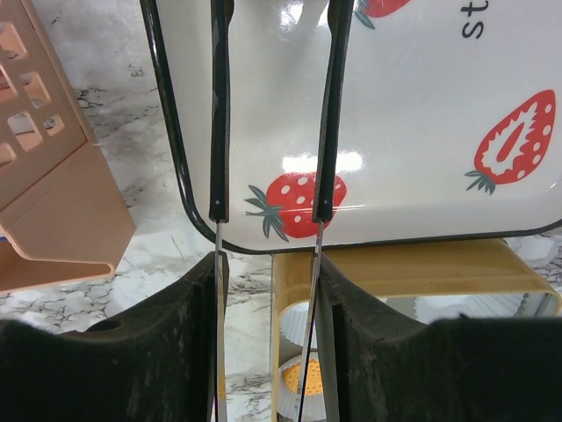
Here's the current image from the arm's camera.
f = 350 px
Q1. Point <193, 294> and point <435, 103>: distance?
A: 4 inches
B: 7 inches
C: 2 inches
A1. B

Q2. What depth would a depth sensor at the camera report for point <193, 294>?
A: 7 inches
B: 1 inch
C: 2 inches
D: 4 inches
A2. D

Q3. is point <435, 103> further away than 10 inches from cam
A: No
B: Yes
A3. A

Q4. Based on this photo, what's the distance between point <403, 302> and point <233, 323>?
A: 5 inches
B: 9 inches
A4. A

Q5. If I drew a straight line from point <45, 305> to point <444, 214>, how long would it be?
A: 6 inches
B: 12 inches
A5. B

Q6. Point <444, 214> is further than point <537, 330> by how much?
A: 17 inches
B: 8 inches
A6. B

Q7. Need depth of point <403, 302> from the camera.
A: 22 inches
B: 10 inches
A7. B

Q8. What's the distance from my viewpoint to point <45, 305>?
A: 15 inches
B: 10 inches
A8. B

